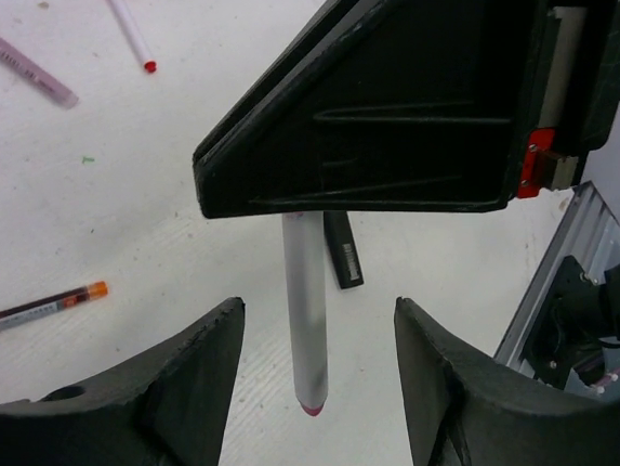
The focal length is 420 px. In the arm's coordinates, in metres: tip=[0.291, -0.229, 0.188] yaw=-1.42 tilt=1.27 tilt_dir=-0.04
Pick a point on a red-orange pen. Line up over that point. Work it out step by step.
Red-orange pen: at (34, 310)
Spot straight below the gripper: (196, 350)
Gap right in the image: about -0.099 m
Gap up in the image: about 0.017 m
Image right, in the arm's axes = (cos(yaw), sin(yaw)) = (cos(-1.42), sin(-1.42)) = (0.150, -0.989)
Image up, in the arm's axes = (-sin(yaw), cos(yaw)) = (0.989, 0.150)
Move = gap right * image right + gap up * image up = -0.099 * (0.150, -0.989) + 0.017 * (0.989, 0.150) = (0.002, 0.100) m
Goal = tip + move = (0.291, -0.229) + (0.002, 0.100) = (0.293, -0.129) m
Length of the move = sqrt(0.002^2 + 0.100^2) = 0.100 m
Lined up already (within 0.02 m)? 0.100 >= 0.02, so no
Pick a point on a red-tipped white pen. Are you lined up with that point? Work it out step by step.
Red-tipped white pen: at (128, 20)
Spot straight below the gripper: (196, 350)
Gap right in the image: about -0.089 m
Gap up in the image: about 0.249 m
Image right, in the arm's axes = (cos(yaw), sin(yaw)) = (cos(-1.42), sin(-1.42)) = (0.150, -0.989)
Image up, in the arm's axes = (-sin(yaw), cos(yaw)) = (0.989, 0.150)
Move = gap right * image right + gap up * image up = -0.089 * (0.150, -0.989) + 0.249 * (0.989, 0.150) = (0.233, 0.125) m
Goal = tip + move = (0.291, -0.229) + (0.233, 0.125) = (0.524, -0.104) m
Length of the move = sqrt(0.233^2 + 0.125^2) = 0.264 m
Lined up (within 0.02 m)? 0.264 >= 0.02, so no
